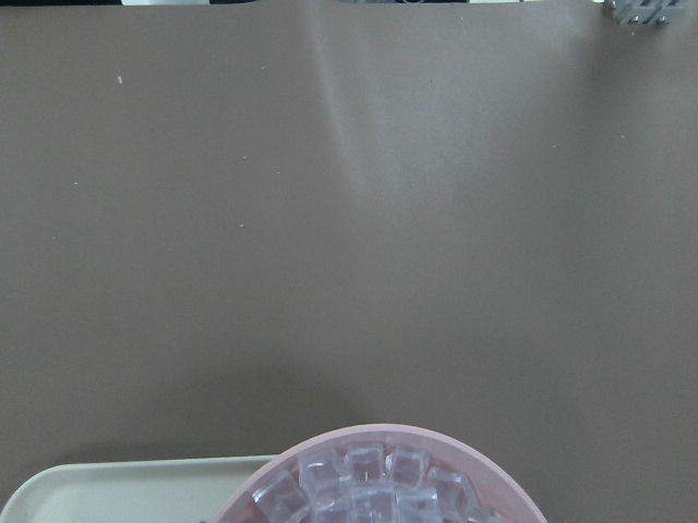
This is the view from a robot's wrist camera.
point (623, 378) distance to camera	40 cm
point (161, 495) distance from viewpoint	32 cm
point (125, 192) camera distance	38 cm
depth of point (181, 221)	38 cm
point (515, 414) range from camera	37 cm
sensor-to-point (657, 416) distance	39 cm
